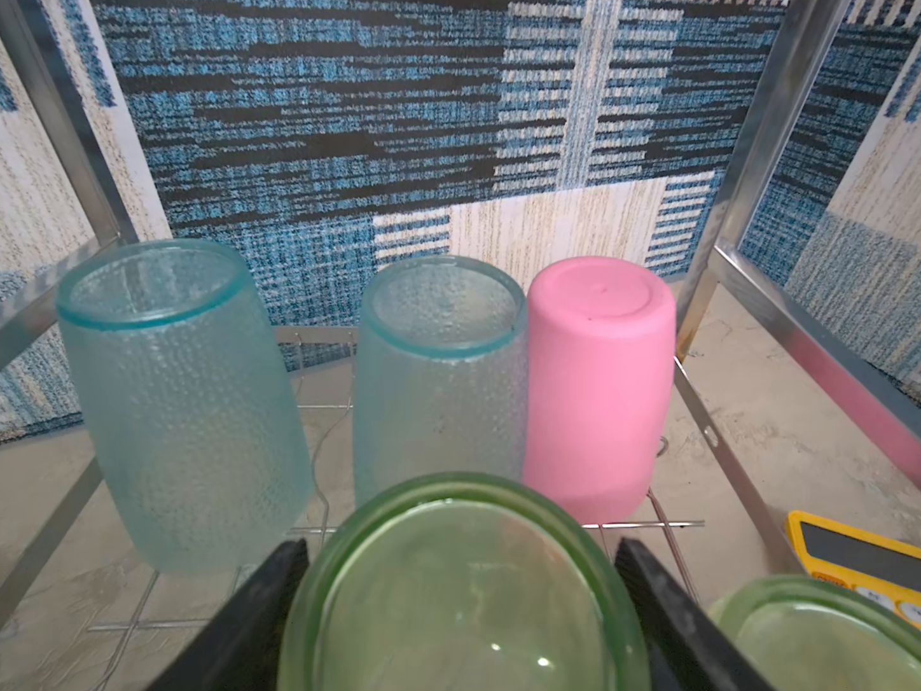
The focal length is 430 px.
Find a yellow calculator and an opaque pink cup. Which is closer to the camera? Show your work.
Yellow calculator: pixel (908, 579), depth ≈ 23.6 cm
Opaque pink cup: pixel (603, 311), depth ≈ 16.6 cm
Depths: 16.6 < 23.6
Closer: opaque pink cup
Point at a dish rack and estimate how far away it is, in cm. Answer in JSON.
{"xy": [874, 404], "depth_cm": 14.4}
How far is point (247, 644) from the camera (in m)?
0.061
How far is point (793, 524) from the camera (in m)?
0.257
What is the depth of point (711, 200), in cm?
51.0
